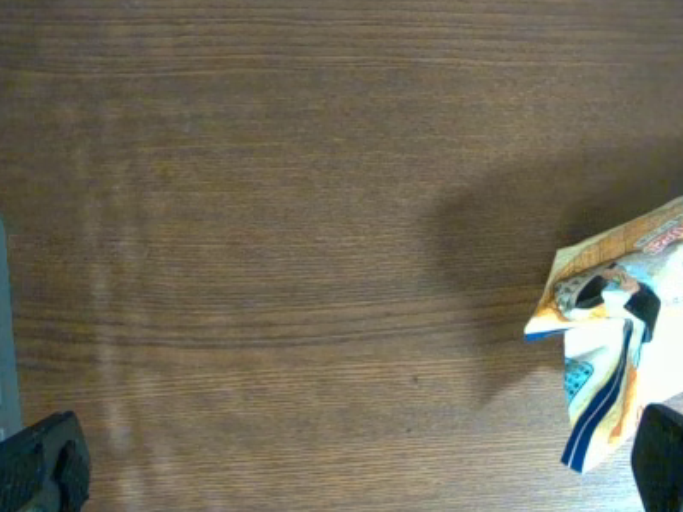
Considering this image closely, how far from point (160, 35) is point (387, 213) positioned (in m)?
0.174

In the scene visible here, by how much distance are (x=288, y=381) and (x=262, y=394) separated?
0.016 metres

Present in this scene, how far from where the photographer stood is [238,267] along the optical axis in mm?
325

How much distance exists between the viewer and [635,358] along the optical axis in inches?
10.35

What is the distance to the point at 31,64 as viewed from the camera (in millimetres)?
330

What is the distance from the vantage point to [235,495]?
1.028 ft

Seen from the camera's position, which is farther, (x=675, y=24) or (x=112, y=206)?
(x=675, y=24)

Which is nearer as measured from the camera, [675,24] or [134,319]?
[134,319]

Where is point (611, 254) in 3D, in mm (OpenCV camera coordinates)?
(140, -1, 280)

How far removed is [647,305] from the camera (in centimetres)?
24.9

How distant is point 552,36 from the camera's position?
1.138 ft

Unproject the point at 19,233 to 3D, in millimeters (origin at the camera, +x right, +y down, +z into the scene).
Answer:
(-182, -13, 321)

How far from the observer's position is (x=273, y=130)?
33.3 cm

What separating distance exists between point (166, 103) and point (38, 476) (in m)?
0.281

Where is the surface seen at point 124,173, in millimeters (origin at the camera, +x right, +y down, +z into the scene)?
(-126, -48, 327)

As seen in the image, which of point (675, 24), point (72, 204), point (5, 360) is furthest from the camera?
point (675, 24)

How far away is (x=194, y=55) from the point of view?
13.18 inches

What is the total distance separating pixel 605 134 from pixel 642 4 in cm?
9.5

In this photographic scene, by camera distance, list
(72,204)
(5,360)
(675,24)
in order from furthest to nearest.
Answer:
1. (675,24)
2. (72,204)
3. (5,360)

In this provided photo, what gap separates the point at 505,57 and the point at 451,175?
0.086 m

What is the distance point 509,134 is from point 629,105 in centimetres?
8.3

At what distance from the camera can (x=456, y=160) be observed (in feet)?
1.104

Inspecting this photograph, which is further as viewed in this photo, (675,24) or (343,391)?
(675,24)
